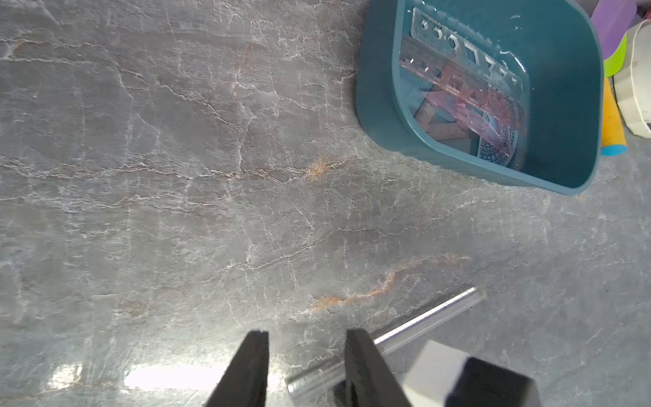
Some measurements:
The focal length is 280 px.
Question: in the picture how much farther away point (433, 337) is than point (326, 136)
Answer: 5.5 centimeters

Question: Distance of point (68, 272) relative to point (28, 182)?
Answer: 5.3 centimeters

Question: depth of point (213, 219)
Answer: 18.8 centimeters

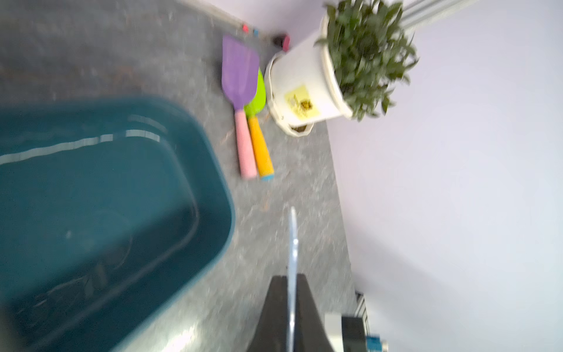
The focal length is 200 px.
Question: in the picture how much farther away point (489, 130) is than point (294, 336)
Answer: 33.6 centimeters

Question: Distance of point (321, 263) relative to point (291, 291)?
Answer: 43.9 centimeters

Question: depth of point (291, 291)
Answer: 8.0 centimeters

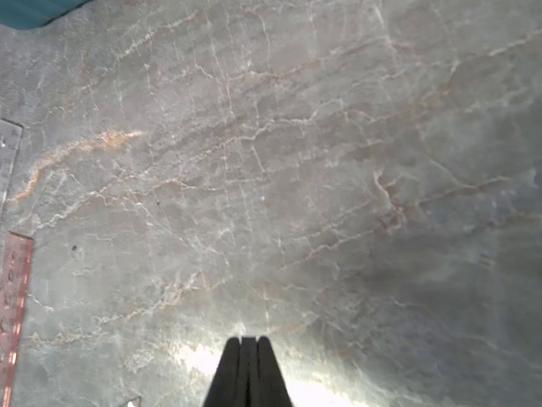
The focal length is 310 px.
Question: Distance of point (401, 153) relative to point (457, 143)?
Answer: 1.9 centimeters

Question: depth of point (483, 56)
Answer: 12.1 centimeters

